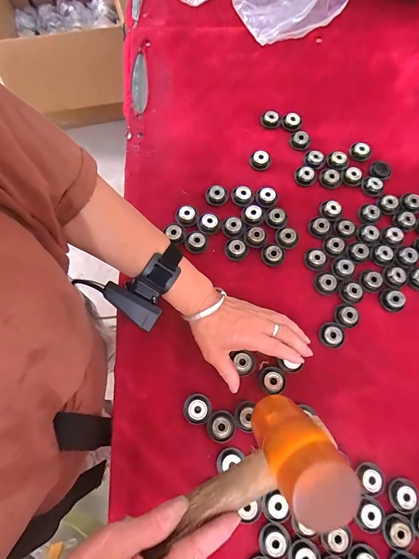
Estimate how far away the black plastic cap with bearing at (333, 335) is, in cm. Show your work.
Endpoints: (318, 335), (344, 335)
Real span ~ 3.4 cm
Apparent span = 344 - 318 = 26 px
Focal length ~ 300 px
Depth = focal length * real span / apparent span = 300 * 3.4 / 26 = 39.2 cm
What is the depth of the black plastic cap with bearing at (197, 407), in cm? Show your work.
Endpoints: (197, 393), (197, 425)
Real span ~ 3.8 cm
Apparent span = 425 - 393 = 32 px
Depth = focal length * real span / apparent span = 300 * 3.8 / 32 = 35.6 cm
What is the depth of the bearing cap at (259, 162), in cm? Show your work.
Endpoints: (249, 160), (270, 160)
Real span ~ 3.3 cm
Apparent span = 270 - 249 = 21 px
Depth = focal length * real span / apparent span = 300 * 3.3 / 21 = 47.1 cm
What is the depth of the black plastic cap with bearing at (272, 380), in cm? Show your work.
Endpoints: (272, 366), (272, 394)
Real span ~ 3.5 cm
Apparent span = 394 - 366 = 28 px
Depth = focal length * real span / apparent span = 300 * 3.5 / 28 = 37.5 cm
